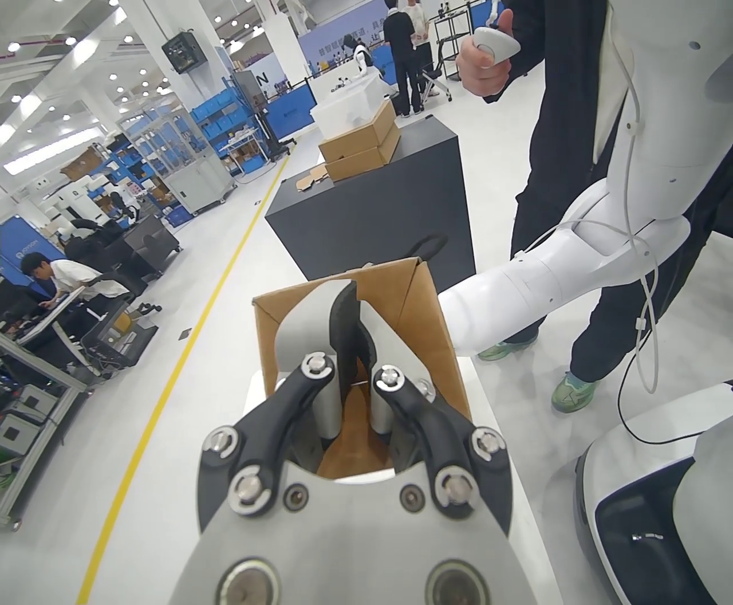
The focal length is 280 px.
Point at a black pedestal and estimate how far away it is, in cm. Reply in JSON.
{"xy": [332, 227], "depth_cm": 105.1}
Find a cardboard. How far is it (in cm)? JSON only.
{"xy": [370, 135], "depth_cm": 84.7}
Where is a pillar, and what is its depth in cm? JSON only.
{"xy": [156, 22], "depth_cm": 379.1}
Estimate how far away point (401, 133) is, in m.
1.08
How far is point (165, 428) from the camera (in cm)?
172.7
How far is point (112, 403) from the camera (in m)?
2.15
